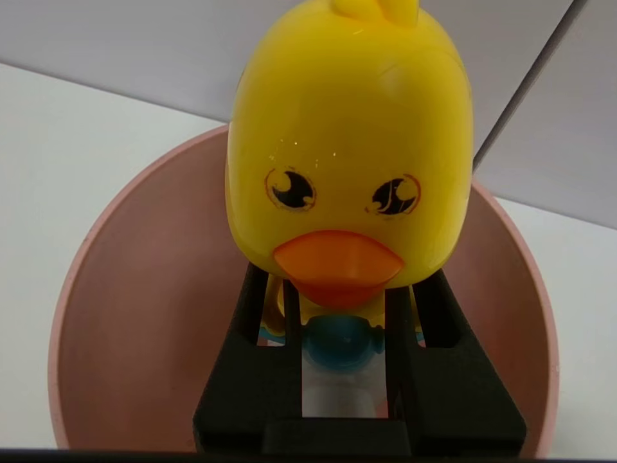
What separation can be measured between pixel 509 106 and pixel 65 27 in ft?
0.782

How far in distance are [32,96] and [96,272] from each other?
0.198m

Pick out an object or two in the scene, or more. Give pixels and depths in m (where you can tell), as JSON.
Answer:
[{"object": "pink bowl", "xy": [134, 289], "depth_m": 0.165}, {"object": "duck", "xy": [349, 148]}]

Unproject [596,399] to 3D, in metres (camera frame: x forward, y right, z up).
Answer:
(0.194, 0.133, -0.078)

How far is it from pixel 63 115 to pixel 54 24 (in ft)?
0.184

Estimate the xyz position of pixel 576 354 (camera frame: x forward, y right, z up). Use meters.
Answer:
(0.203, 0.130, -0.060)

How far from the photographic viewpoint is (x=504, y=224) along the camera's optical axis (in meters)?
0.149

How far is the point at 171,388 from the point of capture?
0.170 meters

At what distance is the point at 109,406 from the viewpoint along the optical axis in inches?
5.51

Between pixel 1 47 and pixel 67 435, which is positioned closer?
pixel 67 435

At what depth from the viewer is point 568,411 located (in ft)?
0.628

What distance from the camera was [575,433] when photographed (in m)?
0.188

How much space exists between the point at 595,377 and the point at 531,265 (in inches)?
3.92

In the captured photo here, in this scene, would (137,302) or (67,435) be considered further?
(137,302)

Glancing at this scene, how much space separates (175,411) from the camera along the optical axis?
16.6 centimetres

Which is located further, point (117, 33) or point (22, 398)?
point (117, 33)

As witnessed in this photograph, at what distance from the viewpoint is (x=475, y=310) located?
170 mm

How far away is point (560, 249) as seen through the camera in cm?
22.6
